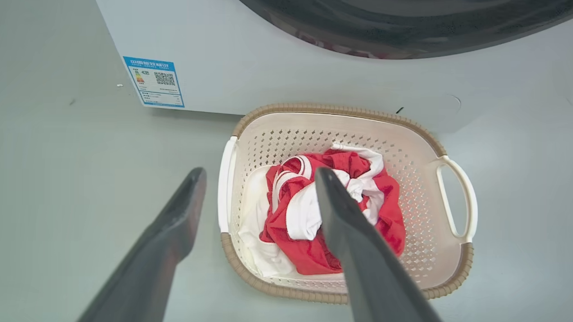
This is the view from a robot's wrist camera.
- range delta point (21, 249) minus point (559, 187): -31.1 cm.
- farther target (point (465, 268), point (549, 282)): Point (549, 282).
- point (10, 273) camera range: 31.8 cm.
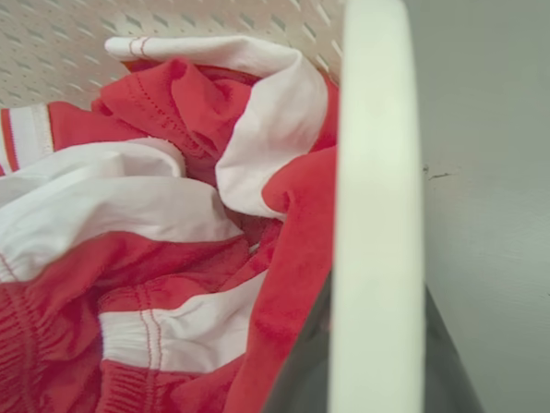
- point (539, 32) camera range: 29.4 cm.
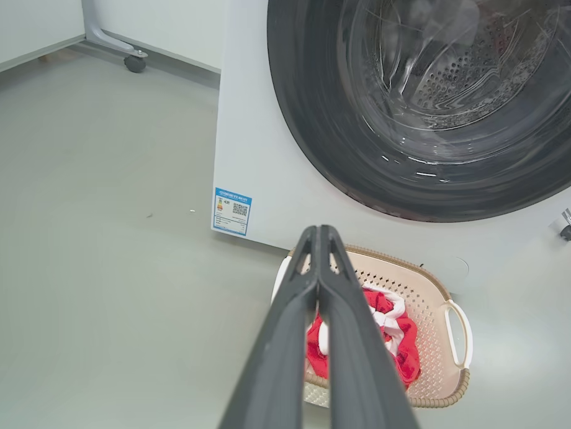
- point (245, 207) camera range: 57.8 cm.
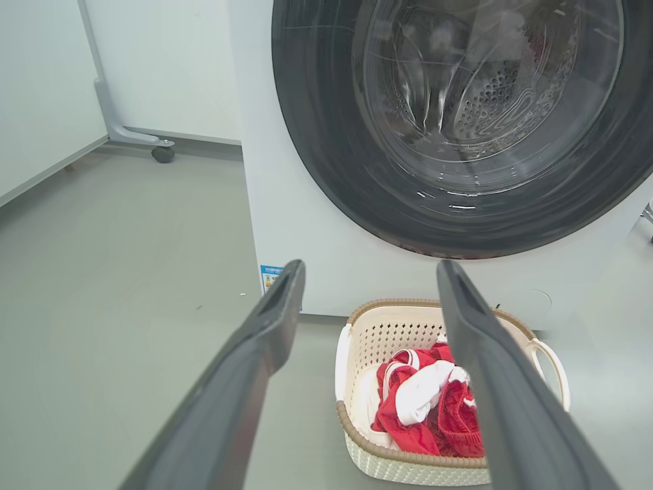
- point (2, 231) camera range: 82.5 cm.
